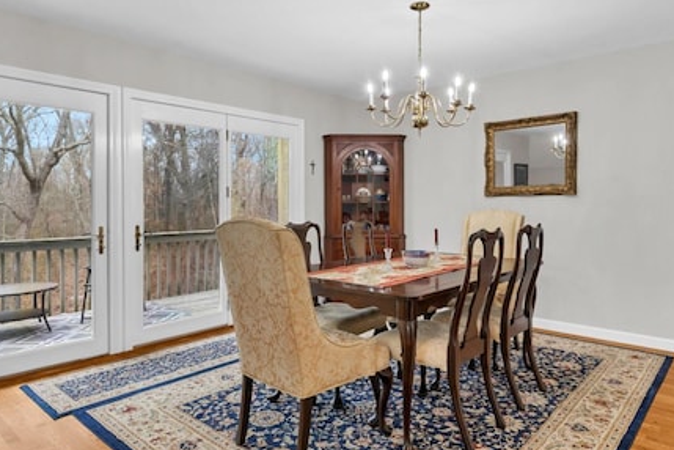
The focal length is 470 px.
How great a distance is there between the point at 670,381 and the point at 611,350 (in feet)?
2.16

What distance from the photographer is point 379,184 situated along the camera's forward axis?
5.49 metres

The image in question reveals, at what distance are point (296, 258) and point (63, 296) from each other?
2551 mm

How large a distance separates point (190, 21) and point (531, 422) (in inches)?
132

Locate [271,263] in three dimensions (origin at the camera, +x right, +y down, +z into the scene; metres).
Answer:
(-0.27, 0.16, 1.97)

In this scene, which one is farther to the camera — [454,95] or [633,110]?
[633,110]

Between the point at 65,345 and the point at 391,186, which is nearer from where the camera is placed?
the point at 65,345

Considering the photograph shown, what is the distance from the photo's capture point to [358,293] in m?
2.40

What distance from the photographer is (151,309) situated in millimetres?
4124

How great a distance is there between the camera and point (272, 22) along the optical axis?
3.35 meters

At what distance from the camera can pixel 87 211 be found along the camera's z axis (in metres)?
3.64

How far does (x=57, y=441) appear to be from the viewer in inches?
96.5

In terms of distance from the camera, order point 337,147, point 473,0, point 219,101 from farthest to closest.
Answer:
1. point 337,147
2. point 219,101
3. point 473,0

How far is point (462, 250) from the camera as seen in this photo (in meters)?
4.68

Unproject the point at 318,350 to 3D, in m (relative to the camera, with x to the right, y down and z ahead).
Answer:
(-0.08, 0.54, 2.10)

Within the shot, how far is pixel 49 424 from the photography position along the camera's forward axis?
2636 millimetres

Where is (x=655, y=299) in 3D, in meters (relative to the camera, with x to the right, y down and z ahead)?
(2.60, 0.60, 3.86)

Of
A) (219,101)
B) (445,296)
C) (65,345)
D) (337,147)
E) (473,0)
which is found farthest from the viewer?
(337,147)

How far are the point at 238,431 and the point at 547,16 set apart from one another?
3.24 m

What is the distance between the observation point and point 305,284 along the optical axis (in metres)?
2.01

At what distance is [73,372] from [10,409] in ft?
2.03

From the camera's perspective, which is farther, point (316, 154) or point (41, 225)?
point (316, 154)

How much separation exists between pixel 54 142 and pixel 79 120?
243mm
